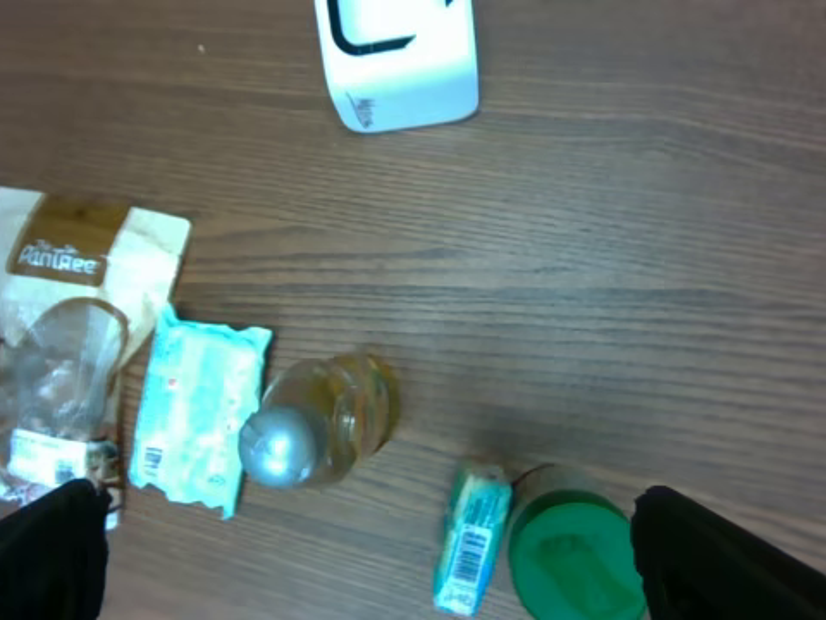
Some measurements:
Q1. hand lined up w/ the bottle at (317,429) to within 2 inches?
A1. nope

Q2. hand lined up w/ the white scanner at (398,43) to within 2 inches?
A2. nope

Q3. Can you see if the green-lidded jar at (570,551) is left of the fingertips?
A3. nope

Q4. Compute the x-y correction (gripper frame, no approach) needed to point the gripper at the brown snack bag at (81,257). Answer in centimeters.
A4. It's 20.8 centimeters left and 5.5 centimeters down in the gripper's frame.

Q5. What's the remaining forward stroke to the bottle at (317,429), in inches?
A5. Looks like 4.3 inches.

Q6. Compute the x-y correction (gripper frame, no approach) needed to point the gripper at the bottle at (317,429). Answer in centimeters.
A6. The sideways and vertical offset from the gripper's axis to the bottle at (317,429) is 2.7 centimeters left and 6.4 centimeters down.

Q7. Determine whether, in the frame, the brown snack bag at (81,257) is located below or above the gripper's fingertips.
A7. In the frame, the brown snack bag at (81,257) is above the gripper's fingertips.

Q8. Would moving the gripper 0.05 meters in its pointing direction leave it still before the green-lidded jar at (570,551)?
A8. yep

